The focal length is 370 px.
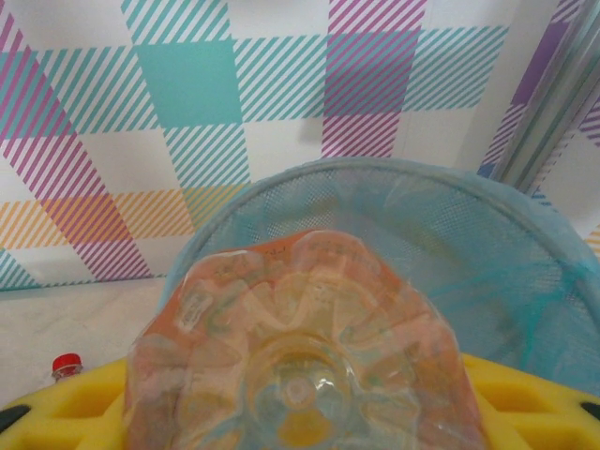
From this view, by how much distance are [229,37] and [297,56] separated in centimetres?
6.5

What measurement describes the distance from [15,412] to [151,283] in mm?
539

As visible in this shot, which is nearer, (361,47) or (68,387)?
(68,387)

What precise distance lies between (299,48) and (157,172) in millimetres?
217

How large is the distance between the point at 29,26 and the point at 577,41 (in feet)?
1.628

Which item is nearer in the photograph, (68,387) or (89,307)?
(68,387)

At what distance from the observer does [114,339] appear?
503 millimetres

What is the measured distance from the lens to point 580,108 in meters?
0.386

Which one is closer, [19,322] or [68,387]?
[68,387]

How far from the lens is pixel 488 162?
1.574 ft

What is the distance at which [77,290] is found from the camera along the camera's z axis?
1.843 ft

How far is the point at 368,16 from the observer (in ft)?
1.075

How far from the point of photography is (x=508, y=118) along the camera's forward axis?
16.90 inches

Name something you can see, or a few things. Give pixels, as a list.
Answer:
- orange bottle (300, 319)

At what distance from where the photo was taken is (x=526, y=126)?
425 millimetres

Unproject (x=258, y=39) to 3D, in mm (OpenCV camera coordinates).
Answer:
(-34, -170, 333)

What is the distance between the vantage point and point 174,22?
0.314 meters

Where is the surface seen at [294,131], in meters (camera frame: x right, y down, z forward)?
(-0.001, -0.106, 0.412)
